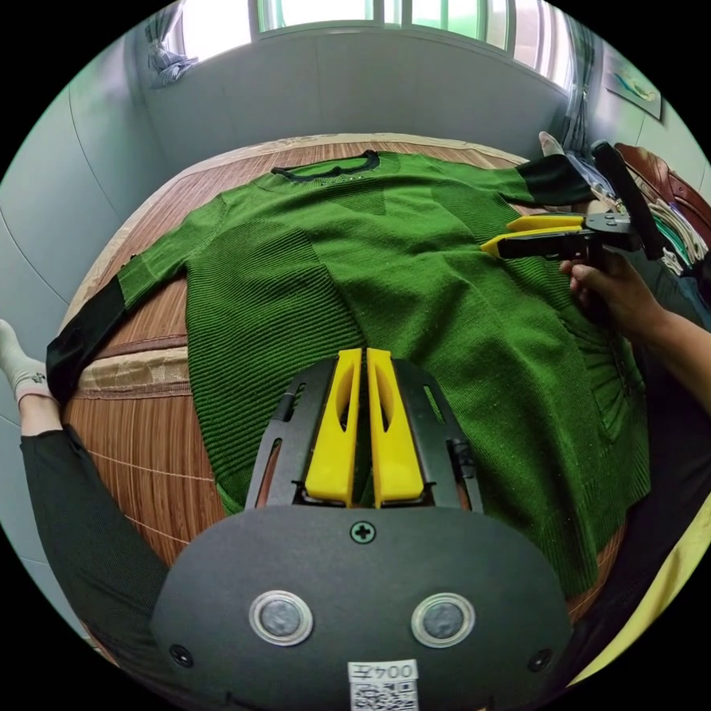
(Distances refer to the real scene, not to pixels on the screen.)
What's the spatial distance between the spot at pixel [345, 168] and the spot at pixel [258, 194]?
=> 18 centimetres.
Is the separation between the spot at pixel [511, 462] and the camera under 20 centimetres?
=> Yes.
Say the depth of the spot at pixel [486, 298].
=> 20 centimetres.
